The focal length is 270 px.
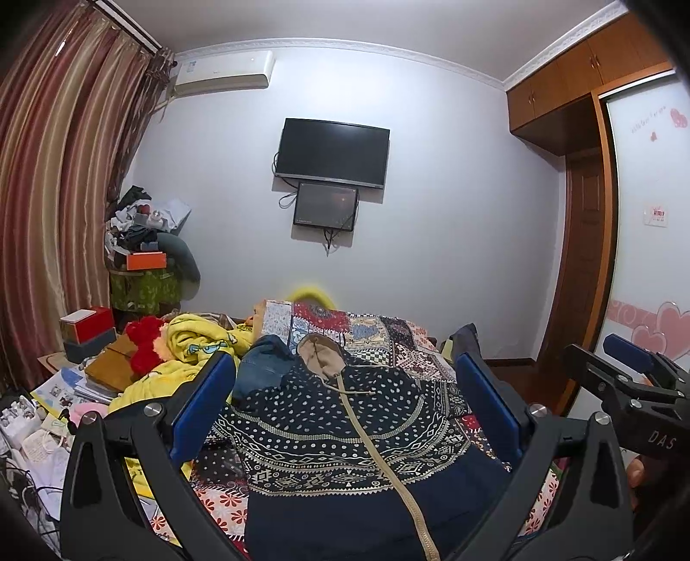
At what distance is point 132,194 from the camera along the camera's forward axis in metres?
1.543

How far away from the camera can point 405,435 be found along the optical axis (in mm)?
449

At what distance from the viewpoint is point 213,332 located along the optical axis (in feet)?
2.262

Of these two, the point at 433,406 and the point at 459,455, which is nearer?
the point at 459,455

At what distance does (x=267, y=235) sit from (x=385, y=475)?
1.655m

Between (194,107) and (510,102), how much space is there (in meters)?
2.636

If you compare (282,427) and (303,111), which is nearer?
(282,427)

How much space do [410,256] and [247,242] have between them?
3.719 ft

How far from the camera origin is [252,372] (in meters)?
0.652

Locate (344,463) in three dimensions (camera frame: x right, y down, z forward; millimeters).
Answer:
(-2, 291, 343)

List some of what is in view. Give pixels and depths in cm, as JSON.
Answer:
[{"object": "crumpled yellow blanket", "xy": [194, 341], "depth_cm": 64.3}]

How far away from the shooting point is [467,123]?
1.662 meters

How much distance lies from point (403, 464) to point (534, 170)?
2428 millimetres

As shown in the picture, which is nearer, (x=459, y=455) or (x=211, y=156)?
(x=459, y=455)

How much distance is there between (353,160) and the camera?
5.323 feet

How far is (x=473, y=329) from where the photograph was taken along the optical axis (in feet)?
5.764

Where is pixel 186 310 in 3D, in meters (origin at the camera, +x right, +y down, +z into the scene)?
(-1.247, 0.256, 1.783)

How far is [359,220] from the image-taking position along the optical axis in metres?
1.752
